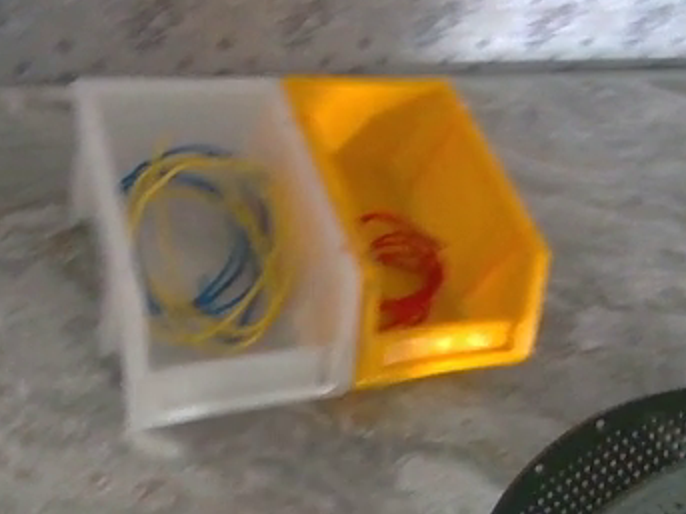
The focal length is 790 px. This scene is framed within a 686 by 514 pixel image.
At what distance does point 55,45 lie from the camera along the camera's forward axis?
1.654 ft

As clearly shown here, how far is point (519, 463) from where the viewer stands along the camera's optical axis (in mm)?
467

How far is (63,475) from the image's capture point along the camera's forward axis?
1.196 feet

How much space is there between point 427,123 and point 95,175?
235 mm

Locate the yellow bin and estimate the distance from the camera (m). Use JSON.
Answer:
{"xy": [497, 233], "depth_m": 0.482}

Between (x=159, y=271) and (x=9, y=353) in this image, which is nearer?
(x=9, y=353)

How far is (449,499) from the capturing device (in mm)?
436

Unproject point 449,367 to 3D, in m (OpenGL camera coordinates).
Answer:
(0.058, -0.062, -0.451)

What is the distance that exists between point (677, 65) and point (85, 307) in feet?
2.162

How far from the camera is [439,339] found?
17.39 inches

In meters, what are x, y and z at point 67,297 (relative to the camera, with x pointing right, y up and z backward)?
(-0.153, -0.022, -0.420)

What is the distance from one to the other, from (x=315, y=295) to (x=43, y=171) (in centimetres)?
18.7

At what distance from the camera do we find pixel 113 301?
0.372 metres

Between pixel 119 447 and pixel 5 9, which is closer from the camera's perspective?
pixel 119 447

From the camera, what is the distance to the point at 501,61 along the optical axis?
2.325ft

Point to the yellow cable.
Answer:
[137, 233]

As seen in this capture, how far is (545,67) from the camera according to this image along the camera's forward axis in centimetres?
74.1

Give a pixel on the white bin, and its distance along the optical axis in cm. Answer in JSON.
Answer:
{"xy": [233, 387], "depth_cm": 38.4}

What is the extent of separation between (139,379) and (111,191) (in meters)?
0.093

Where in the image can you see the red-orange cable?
[403,267]

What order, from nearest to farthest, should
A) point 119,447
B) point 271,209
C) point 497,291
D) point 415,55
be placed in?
point 119,447
point 271,209
point 497,291
point 415,55
